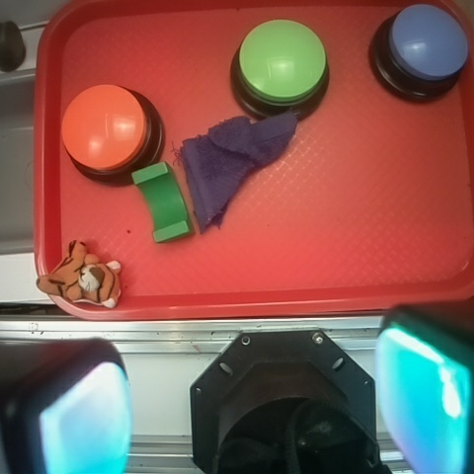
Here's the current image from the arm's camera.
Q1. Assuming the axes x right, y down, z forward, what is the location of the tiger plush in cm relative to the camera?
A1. (-13.7, 3.1, 25.8)

